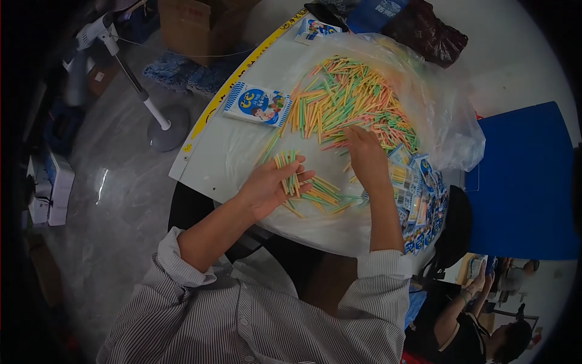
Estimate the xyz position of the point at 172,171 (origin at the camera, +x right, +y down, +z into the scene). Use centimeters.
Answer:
(-22.0, -3.1, 25.4)

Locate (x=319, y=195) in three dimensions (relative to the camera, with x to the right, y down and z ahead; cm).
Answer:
(2.8, 1.0, 33.2)

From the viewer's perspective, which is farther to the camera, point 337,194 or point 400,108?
point 400,108

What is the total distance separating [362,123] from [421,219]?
264mm

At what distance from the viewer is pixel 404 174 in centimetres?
36.5

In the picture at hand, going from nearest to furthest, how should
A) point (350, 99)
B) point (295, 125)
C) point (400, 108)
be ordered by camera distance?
point (295, 125), point (350, 99), point (400, 108)

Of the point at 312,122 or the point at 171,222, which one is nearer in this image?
the point at 312,122

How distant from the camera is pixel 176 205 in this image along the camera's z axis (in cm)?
43.7

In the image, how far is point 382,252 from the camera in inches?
10.61

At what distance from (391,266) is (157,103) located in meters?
1.212

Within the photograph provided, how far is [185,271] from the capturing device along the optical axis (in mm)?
204

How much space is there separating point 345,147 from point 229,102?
23.9 cm

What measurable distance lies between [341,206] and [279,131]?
179mm

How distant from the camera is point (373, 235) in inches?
11.96

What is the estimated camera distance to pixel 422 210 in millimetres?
373

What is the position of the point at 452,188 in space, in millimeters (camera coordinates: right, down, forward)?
(533, -7, 513)

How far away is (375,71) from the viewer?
0.394 meters

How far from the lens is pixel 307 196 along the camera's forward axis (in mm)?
320

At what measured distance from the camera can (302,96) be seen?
1.111 feet

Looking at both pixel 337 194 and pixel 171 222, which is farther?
pixel 171 222

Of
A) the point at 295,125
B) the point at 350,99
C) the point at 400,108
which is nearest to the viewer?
the point at 295,125

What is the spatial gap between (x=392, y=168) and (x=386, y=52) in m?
0.256

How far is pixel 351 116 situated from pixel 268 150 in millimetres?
197
